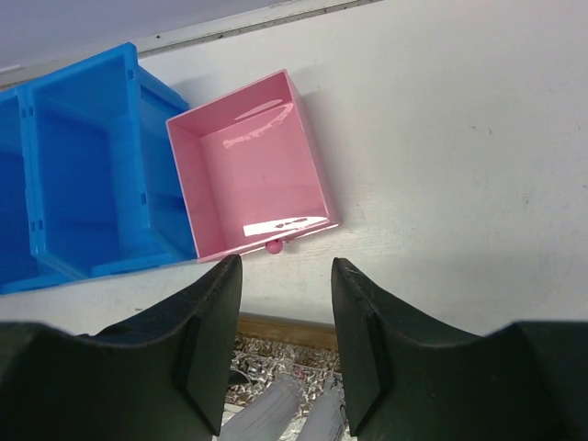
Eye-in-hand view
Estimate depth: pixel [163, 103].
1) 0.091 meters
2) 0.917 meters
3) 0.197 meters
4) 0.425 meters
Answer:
4)
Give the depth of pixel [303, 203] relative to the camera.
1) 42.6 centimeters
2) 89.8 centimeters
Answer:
1)
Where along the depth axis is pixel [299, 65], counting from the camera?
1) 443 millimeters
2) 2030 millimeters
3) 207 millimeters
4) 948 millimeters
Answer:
1)
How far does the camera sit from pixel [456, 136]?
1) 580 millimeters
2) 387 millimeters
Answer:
2)
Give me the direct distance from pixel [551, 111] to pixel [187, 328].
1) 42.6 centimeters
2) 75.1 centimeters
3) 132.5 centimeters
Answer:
1)
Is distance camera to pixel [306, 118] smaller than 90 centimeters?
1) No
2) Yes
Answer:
2)
